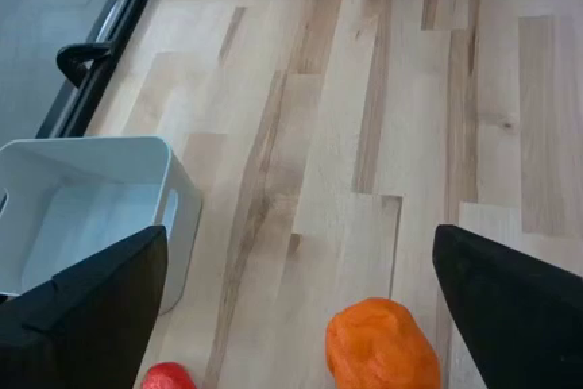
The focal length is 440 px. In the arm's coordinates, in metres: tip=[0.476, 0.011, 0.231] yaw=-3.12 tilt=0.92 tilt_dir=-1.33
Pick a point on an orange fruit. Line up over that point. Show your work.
Orange fruit: at (381, 350)
Where the gripper would land: (368, 347)
Gap right in the picture ≈ 0.007 m
Gap up in the picture ≈ -0.002 m
Picture right, in the arm's axes = (cos(yaw), sin(yaw)) = (cos(-3.12), sin(-3.12)) = (-1.000, -0.022)
Picture up, in the arm's axes = (-sin(yaw), cos(yaw)) = (0.022, -1.000)
Move = gap right × picture right + gap up × picture up = 0.007 × (-1.000, -0.022) + (-0.002) × (0.022, -1.000) = (-0.007, 0.002) m
Target = tip + move = (0.476, 0.011) + (-0.007, 0.002) = (0.469, 0.013) m
Length of the move = √((-0.007)² + 0.002²) = 0.007 m
Lined up before the move (within 0.02 m)? 0.007 < 0.02, so yes
